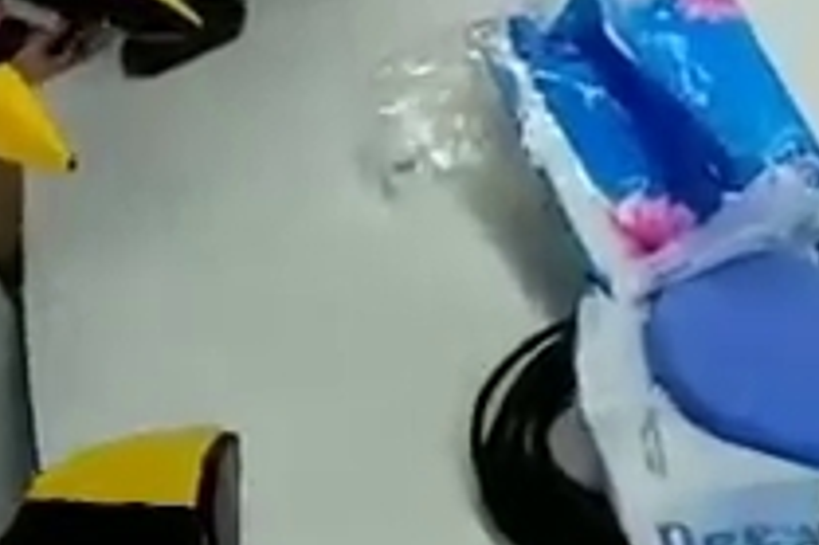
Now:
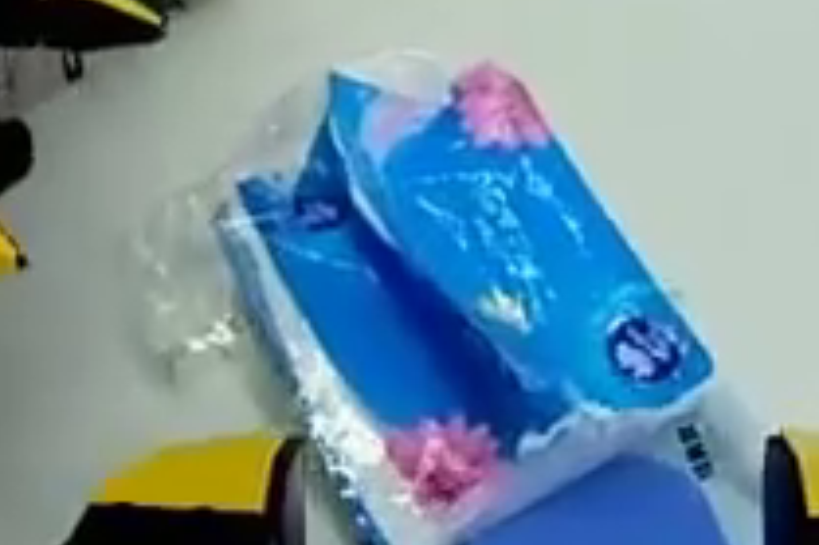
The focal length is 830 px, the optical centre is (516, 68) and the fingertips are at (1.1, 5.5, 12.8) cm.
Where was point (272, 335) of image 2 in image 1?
[519, 132]
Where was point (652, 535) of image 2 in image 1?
[795, 306]
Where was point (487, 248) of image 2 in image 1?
[695, 83]
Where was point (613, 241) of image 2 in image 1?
[783, 97]
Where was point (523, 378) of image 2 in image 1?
[715, 175]
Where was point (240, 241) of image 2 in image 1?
[501, 61]
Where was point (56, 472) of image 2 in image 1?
[276, 255]
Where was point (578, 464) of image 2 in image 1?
[748, 242]
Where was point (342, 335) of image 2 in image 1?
[582, 130]
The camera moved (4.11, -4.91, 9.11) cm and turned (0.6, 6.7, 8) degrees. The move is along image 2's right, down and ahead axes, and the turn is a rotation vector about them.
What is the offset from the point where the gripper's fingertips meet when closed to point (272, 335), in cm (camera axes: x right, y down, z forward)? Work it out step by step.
Match in image 1: (519, 132)
Lens distortion: too large to triangulate
Depth by eye: about 23.8 cm
Right of the camera: about -7.5 cm
Down from the camera: about 8.2 cm
Offset = (right, down, depth) - fingertips = (-7.5, 8.2, 23.8) - (1.1, 5.5, 12.8) = (-8.6, 2.7, 11.0) cm
Between the fingers? no
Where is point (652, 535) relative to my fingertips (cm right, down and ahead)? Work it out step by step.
Match in image 1: (795, 306)
Lens distortion: too large to triangulate
Depth by eye: about 18.7 cm
Right of the camera: about 3.5 cm
Down from the camera: about 12.0 cm
Offset = (right, down, depth) - fingertips = (3.5, 12.0, 18.7) - (1.1, 5.5, 12.8) = (2.4, 6.5, 5.9) cm
Between the fingers? no
